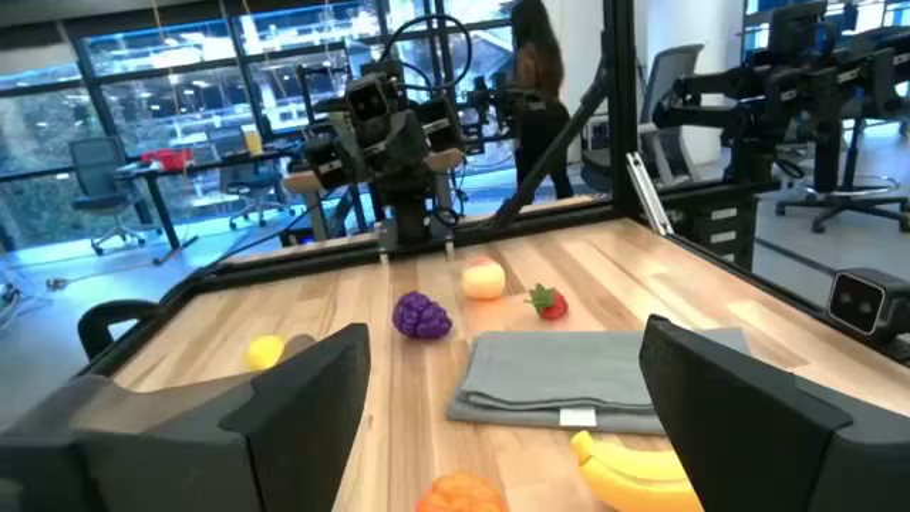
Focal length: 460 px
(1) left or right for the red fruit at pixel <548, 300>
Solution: Right.
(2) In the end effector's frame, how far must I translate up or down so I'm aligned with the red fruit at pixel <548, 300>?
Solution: Down 0.150 metres.
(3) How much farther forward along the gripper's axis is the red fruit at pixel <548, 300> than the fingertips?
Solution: Approximately 0.345 metres.
